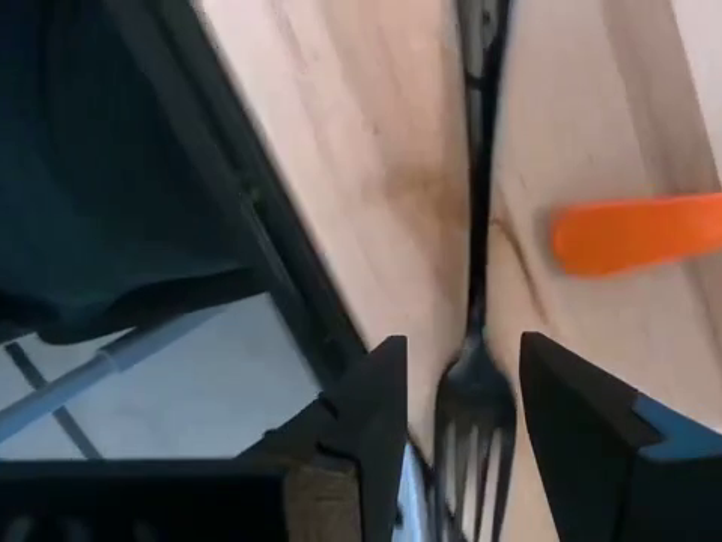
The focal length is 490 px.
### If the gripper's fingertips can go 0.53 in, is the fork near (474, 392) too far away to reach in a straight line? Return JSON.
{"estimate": true}

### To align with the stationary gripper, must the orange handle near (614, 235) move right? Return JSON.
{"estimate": false}

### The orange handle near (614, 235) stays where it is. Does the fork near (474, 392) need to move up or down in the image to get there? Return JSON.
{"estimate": "up"}

